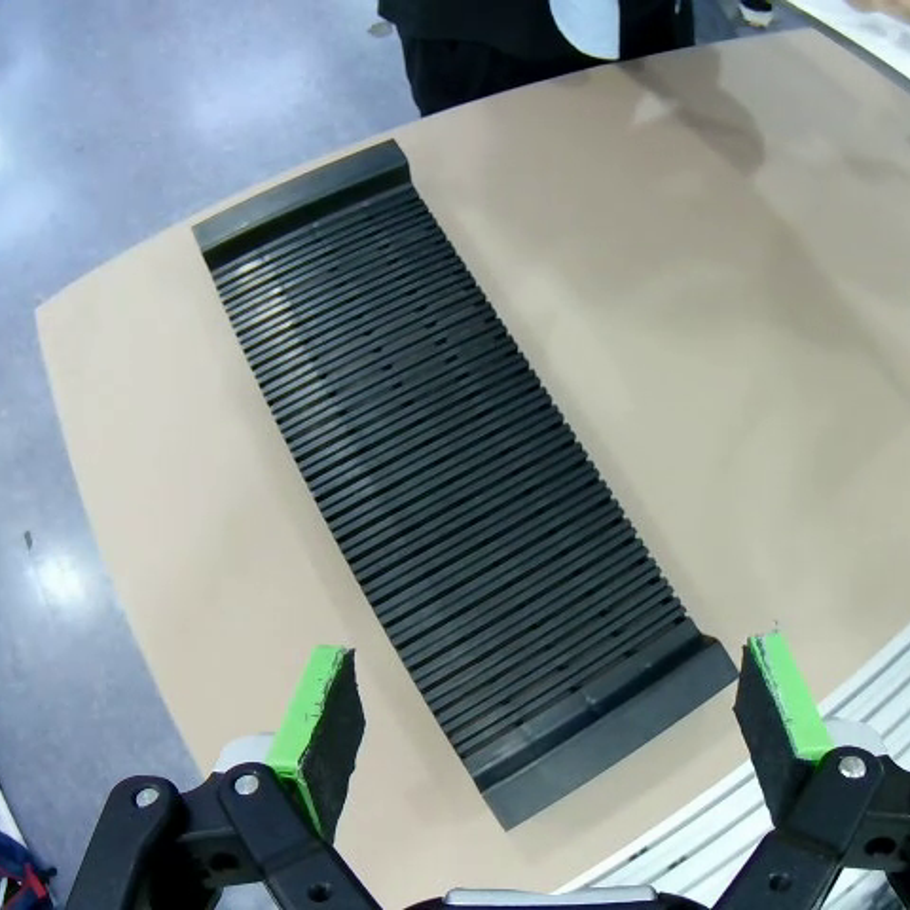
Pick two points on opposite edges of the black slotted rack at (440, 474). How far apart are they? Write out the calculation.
True size ≈ 17.7 cm
Edges: (335, 540), (555, 404)
Apparent size = √((555 − 335)² + (540 − 404)²) = 259 px
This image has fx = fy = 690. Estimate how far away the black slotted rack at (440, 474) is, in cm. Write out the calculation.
Distance = focal length × true size ÷ apparent size = 690 × 17.7 ÷ 259 = 47.2 cm
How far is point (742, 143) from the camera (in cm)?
62.6
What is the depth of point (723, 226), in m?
0.586
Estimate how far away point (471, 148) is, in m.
0.571
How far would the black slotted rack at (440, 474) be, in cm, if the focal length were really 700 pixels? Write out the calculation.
Distance = focal length × true size ÷ apparent size = 700 × 17.7 ÷ 259 = 47.8 cm
